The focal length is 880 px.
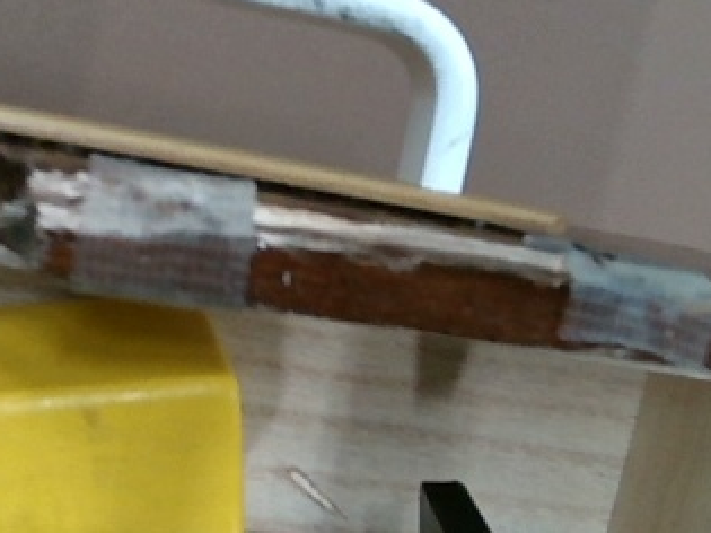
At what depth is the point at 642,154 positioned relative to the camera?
32.1 centimetres

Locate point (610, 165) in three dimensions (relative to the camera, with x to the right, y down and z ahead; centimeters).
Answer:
(8.8, -3.6, 31.9)

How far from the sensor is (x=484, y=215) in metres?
0.133

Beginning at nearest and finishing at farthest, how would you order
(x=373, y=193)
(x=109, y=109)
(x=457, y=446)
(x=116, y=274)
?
(x=116, y=274)
(x=373, y=193)
(x=457, y=446)
(x=109, y=109)

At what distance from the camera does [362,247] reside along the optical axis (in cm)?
10.5

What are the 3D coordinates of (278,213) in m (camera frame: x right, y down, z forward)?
(-0.009, -0.006, 0.104)

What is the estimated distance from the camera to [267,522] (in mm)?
184

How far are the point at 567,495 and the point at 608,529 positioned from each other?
0.045ft

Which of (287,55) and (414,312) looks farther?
(287,55)

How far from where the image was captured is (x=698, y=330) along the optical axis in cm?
11.8

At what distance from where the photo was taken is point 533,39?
0.299 metres

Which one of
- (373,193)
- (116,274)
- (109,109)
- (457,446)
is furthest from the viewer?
(109,109)

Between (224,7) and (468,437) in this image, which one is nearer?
(468,437)

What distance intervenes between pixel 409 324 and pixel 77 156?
0.045 meters

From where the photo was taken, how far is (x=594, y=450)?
0.665 feet

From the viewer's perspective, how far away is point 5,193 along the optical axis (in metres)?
0.101

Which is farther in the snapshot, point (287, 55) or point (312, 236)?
point (287, 55)

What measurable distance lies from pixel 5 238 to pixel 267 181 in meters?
0.033

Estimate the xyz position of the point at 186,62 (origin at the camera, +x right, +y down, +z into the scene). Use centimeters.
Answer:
(-5.3, -6.5, 26.8)

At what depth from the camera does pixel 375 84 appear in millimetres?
287

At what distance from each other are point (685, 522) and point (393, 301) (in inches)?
4.44

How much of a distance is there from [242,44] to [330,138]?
4.3 centimetres

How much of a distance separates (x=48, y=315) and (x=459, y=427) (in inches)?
3.58
